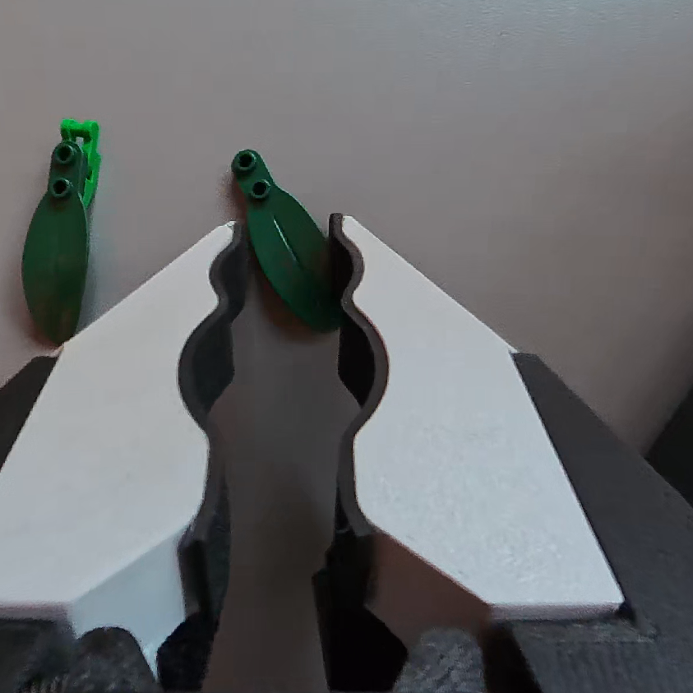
[INFO] distance from camera to the spot at pixel (171,490): 3 inches.
[INFO] the spot at pixel (253,461) observed depth: 6 inches.
[INFO] the spot at pixel (96,248) distance from lens: 6 inches.
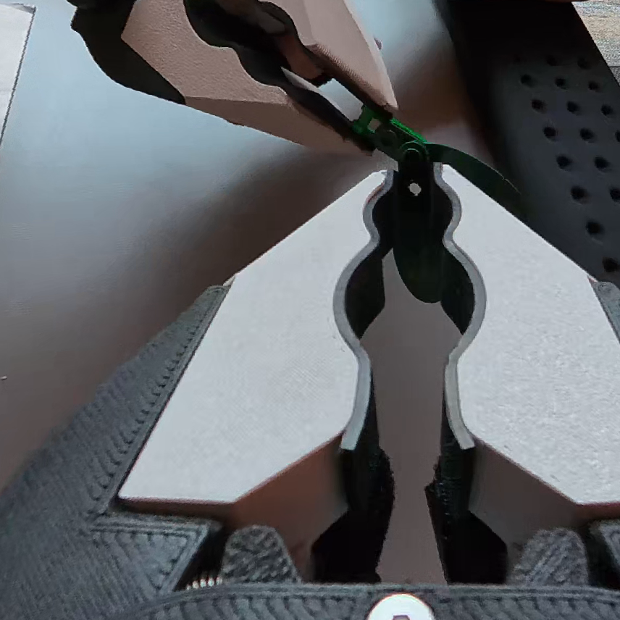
[INFO] distance from camera to the spot at pixel (52,341): 10 inches.
[INFO] the spot at pixel (249,430) observed depth: 3 inches.
[INFO] the spot at pixel (507,306) distance from lens: 3 inches.
